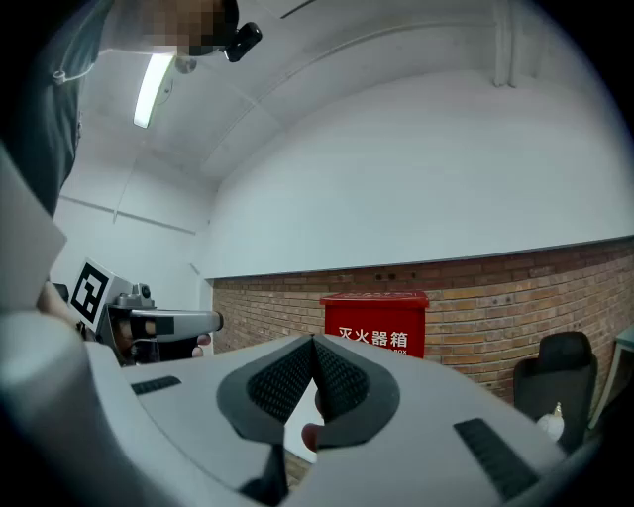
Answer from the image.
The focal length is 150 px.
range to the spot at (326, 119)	1.20 metres.
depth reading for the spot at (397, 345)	0.37 metres.
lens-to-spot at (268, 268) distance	1.21 metres.
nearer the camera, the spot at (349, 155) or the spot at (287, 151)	The spot at (349, 155).
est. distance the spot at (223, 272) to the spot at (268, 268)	0.88 metres.
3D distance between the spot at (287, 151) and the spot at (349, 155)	0.81 metres.
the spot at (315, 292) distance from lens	1.07 metres.
